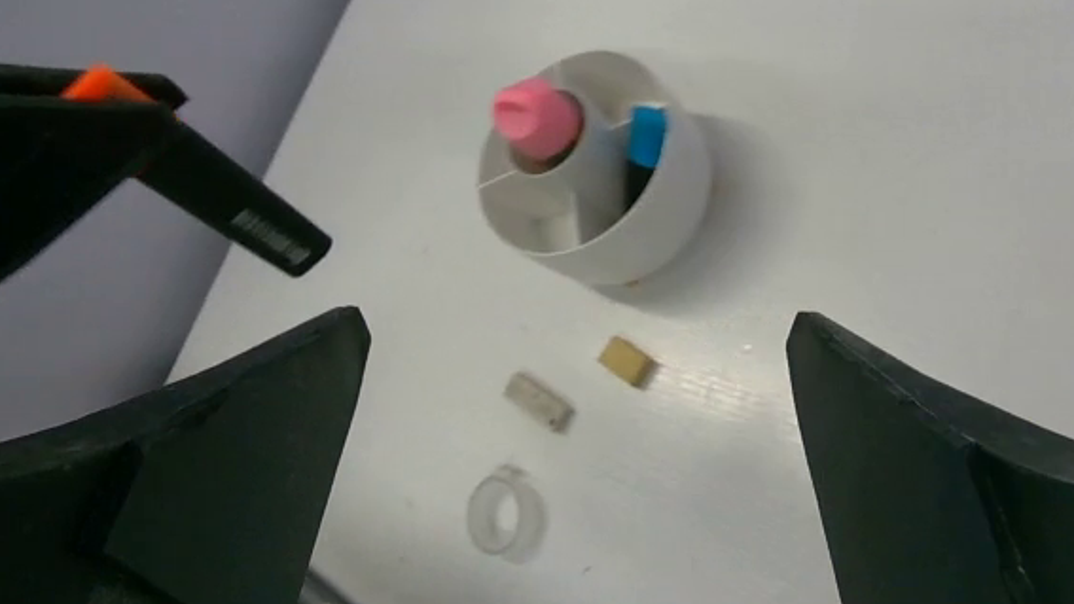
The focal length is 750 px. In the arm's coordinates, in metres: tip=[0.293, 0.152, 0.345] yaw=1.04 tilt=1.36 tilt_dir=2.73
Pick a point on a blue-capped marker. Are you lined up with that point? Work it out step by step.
Blue-capped marker: pixel (646, 135)
Spot straight below the gripper: (902, 499)
Offset right in the image ≈ -0.094 m
Offset up in the image ≈ 0.205 m
Image right, in the arm's axes = (cos(yaw), sin(yaw)) = (cos(1.04), sin(1.04)) = (0.506, 0.862)
Image up, in the arm's axes = (-sin(yaw), cos(yaw)) = (-0.862, 0.506)
Move = offset right * image right + offset up * image up = -0.094 * (0.506, 0.862) + 0.205 * (-0.862, 0.506) = (-0.224, 0.023) m
Goal = tip + move = (0.293, 0.152) + (-0.224, 0.023) = (0.069, 0.175) m
Distance to move = sqrt((-0.224)^2 + 0.023^2) = 0.225 m
Lined up (within 0.02 m)? 0.225 >= 0.02, so no
